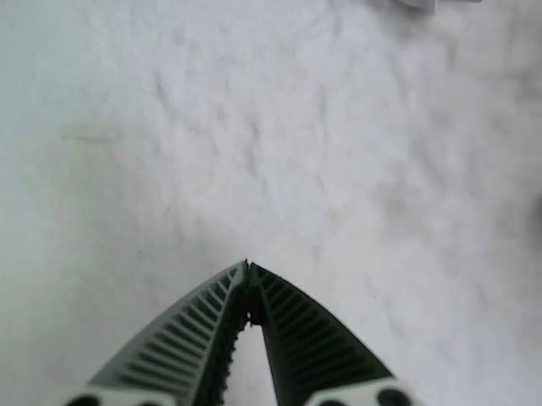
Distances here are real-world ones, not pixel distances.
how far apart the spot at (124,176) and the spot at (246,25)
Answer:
Just about 3.1 in.
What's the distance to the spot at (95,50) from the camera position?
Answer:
6.7 in from the camera.
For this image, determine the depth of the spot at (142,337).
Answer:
3.6 in from the camera.
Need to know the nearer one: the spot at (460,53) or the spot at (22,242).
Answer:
The spot at (460,53), it seems.
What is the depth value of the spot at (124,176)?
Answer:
6.4 in, roughly.
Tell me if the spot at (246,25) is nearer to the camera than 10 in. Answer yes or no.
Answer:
yes
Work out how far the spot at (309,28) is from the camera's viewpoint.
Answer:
That's 5.9 in.
